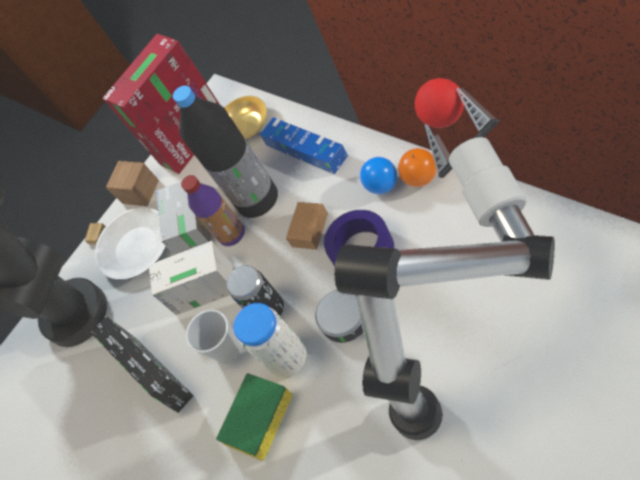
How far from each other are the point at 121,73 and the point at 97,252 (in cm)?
153.9

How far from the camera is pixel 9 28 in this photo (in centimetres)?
239.3

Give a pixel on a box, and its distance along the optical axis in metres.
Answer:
[304,145], 1.401 metres

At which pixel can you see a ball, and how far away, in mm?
(378,175), 1286 mm

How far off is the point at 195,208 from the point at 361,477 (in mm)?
524

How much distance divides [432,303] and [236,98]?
621mm

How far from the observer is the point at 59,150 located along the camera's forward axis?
2748mm

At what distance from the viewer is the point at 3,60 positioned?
8.248ft

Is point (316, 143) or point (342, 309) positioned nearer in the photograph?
point (342, 309)

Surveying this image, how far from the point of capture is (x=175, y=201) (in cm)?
139.7

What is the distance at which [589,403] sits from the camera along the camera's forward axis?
1.052 m

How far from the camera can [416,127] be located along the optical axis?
2.029 metres

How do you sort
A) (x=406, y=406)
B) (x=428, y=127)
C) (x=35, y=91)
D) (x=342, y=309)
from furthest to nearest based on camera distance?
(x=35, y=91) > (x=342, y=309) > (x=428, y=127) > (x=406, y=406)

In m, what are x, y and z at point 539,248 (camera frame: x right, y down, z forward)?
(0.286, 0.011, 0.970)

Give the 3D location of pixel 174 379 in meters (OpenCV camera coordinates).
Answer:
(-0.241, 0.231, 1.233)

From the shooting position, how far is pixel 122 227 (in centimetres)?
148.1

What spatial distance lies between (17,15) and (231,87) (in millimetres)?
1190

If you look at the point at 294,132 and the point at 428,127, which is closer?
the point at 428,127

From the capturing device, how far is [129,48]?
9.560 ft
